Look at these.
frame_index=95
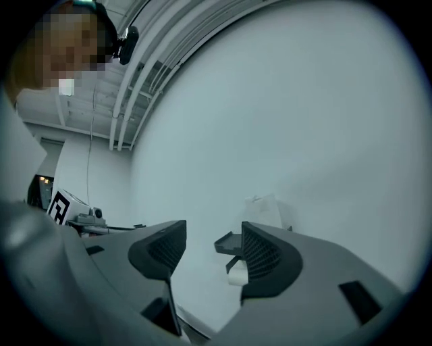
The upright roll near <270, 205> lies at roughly 6.9 inches from the camera.
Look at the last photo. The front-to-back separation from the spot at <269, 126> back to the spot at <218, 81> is 7.0 inches.
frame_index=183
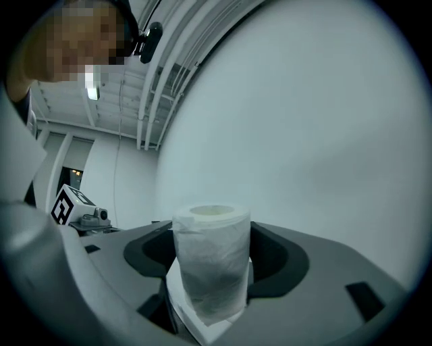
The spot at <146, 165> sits 83.5 inches from the camera.
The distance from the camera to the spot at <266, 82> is 9.0 inches.
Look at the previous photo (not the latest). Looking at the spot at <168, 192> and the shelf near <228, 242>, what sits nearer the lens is the shelf near <228, 242>.
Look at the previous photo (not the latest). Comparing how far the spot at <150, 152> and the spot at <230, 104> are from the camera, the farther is the spot at <150, 152>.
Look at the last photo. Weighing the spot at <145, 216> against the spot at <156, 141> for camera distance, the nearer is the spot at <145, 216>.
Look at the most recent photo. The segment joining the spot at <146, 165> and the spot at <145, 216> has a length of 45.3 inches.
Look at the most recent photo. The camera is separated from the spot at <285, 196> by 6.5 inches.
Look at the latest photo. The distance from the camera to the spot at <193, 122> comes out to 24.4 inches.
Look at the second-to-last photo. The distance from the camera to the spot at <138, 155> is 56.6 inches.
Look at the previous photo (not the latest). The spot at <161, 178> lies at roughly 26.4 inches from the camera.
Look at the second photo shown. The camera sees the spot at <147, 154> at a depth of 87.2 inches.
